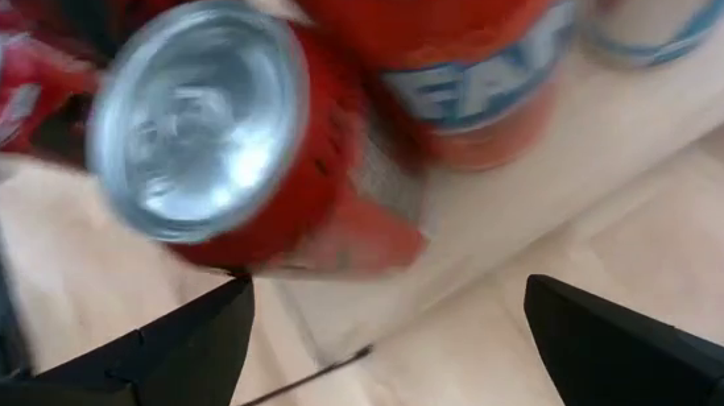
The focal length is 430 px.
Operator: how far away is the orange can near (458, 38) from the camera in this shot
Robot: Roughly 3.7 in
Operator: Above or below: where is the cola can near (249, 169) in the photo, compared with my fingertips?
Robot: Above
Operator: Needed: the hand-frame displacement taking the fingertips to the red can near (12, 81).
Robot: Left by 7.0 in; up by 1.8 in; forward by 4.8 in
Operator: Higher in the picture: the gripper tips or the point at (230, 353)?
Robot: The gripper tips
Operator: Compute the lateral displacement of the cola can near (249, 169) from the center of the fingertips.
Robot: Left by 1.2 in
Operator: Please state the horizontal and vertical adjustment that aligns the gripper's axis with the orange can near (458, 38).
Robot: Right by 0.5 in; up by 2.3 in
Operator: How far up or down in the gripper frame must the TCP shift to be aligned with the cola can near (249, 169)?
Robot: Up by 1.4 in
